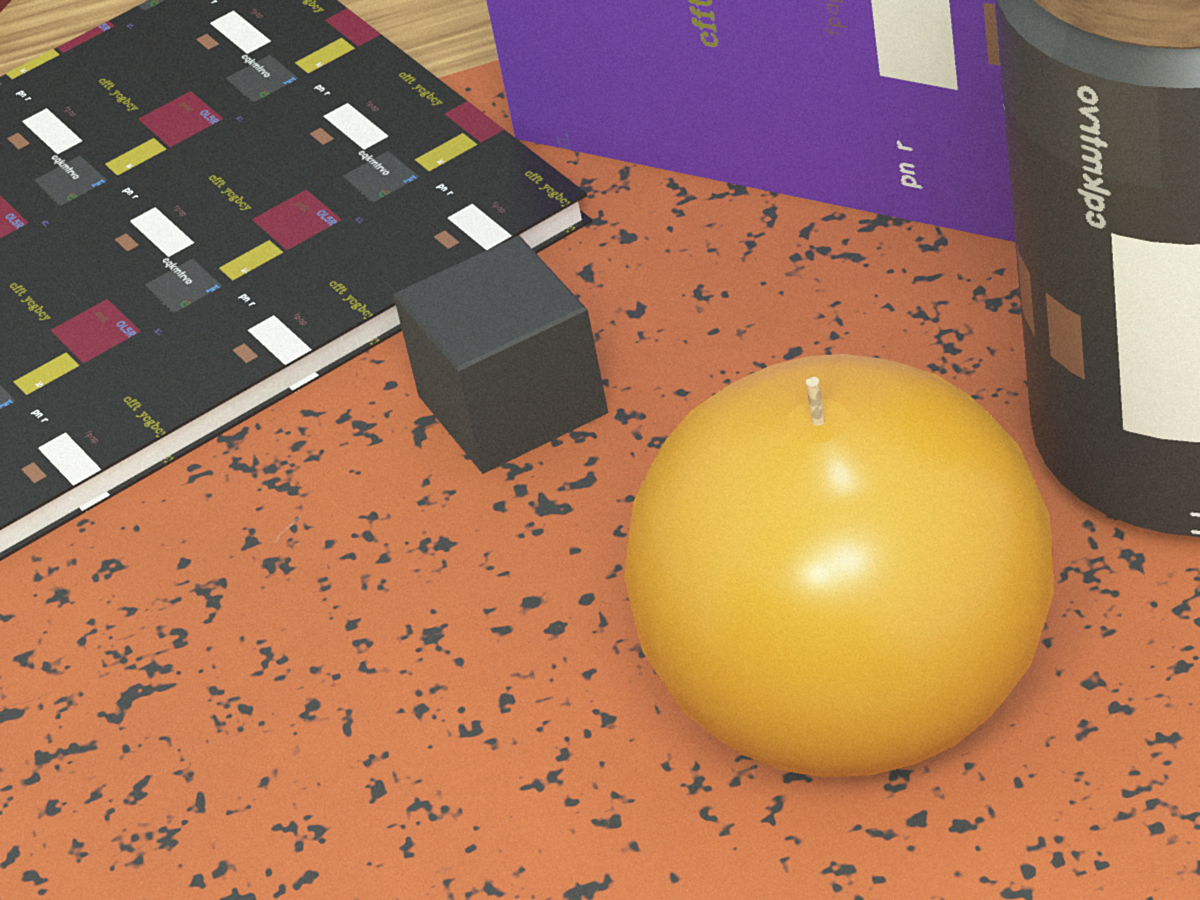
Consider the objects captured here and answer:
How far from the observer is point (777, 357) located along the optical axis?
773mm

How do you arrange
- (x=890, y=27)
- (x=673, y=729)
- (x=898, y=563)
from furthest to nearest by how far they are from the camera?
1. (x=890, y=27)
2. (x=673, y=729)
3. (x=898, y=563)

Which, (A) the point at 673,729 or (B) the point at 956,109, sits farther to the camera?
(B) the point at 956,109

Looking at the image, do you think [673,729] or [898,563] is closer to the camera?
[898,563]

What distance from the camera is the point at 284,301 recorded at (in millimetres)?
800

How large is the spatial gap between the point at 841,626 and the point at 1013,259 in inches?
7.22

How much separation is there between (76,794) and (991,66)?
256mm

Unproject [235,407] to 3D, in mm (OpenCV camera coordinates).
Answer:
(-84, -10, 783)

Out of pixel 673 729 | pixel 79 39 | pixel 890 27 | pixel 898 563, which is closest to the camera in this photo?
pixel 898 563

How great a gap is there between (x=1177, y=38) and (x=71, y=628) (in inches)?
10.94

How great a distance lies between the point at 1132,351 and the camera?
675 mm

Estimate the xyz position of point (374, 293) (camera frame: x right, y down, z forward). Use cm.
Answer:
(-5.3, -3.7, 79.7)

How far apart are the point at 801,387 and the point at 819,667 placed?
5.6 centimetres

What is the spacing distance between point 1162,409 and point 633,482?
0.127m

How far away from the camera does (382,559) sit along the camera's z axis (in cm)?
74.4

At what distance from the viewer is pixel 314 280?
2.638ft

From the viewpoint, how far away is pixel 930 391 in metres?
0.652

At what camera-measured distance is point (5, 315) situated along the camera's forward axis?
2.664 feet

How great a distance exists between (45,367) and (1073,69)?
0.277 meters

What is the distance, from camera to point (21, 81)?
88.2 cm

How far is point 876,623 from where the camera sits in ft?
2.059

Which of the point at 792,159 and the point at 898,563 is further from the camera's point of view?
the point at 792,159

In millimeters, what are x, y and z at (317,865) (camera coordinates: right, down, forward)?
(-57, 84, 682)
